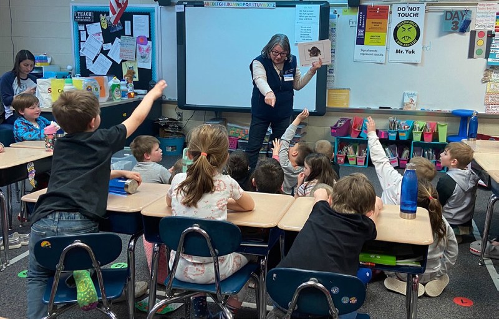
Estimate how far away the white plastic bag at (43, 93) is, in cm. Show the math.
Opposite edges: (42, 78), (44, 108)
Physical size ≈ 29.0 cm
Size in pixels = √((44 − 42)² + (108 − 78)²) = 30 px
Focal length ≈ 500 px
Depth = focal length × physical size / size in pixels = 500 × 29.0 / 30 = 483.3 cm
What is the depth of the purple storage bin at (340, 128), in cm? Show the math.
Opposite edges: (330, 127), (350, 127)
Physical size ≈ 23.7 cm
Size in pixels = 350 − 330 = 20 px
Depth = focal length × physical size / size in pixels = 500 × 23.7 / 20 = 592.5 cm
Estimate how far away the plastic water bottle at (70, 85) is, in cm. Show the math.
Opposite edges: (63, 89), (77, 89)
Physical size ≈ 13.4 cm
Size in pixels = 77 − 63 = 14 px
Depth = focal length × physical size / size in pixels = 500 × 13.4 / 14 = 478.6 cm
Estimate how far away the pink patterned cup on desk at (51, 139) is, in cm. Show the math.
Opposite edges: (52, 123), (46, 151)
Physical size ≈ 18.9 cm
Size in pixels = √((52 − 46)² + (151 − 123)²) = 29 px
Depth = focal length × physical size / size in pixels = 500 × 18.9 / 29 = 325.9 cm
